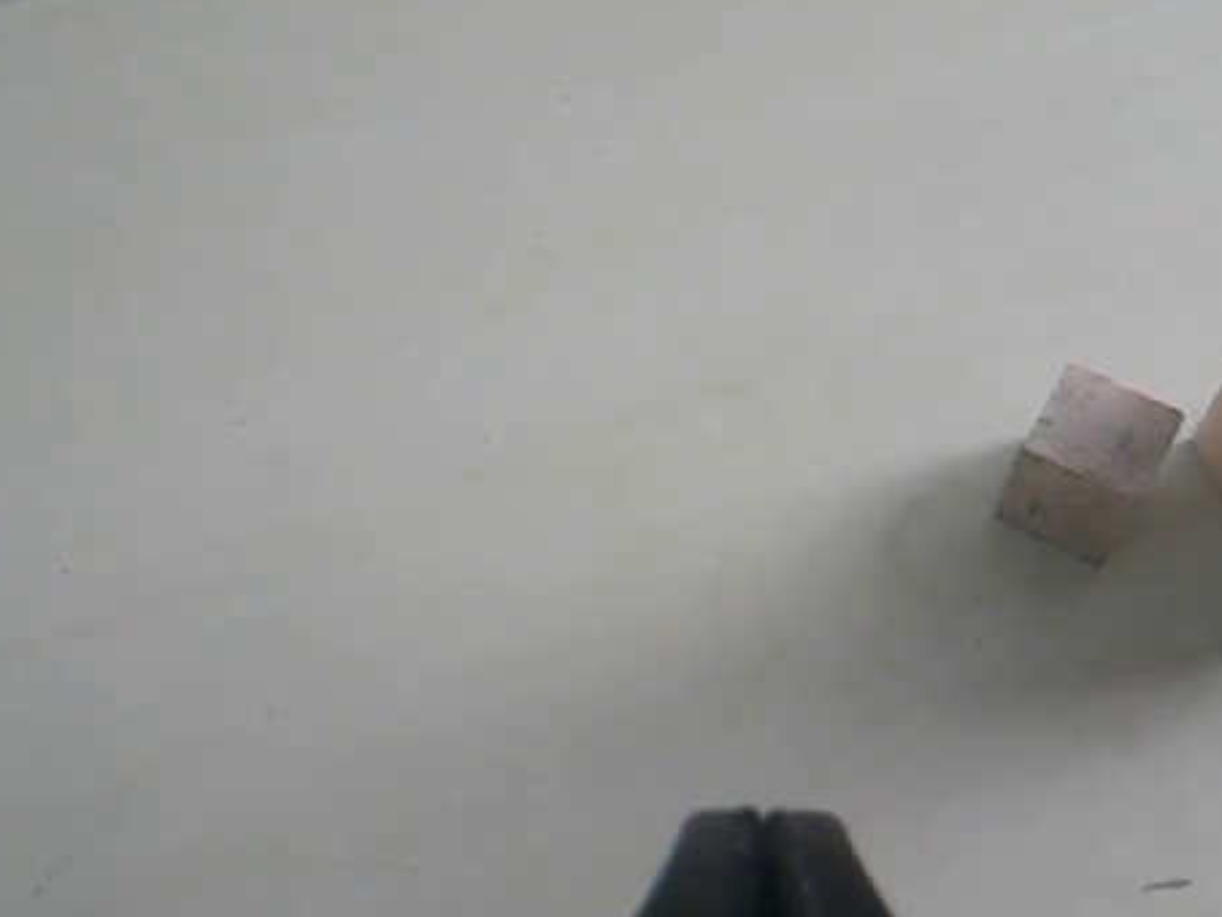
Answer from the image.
The smallest tan cube at [1093, 455] — how wide is it in reality, in cm?
It's about 3.8 cm across.

Give me the depth of the smallest tan cube at [1093, 455]. Use cm.
Approximately 40.0 cm.

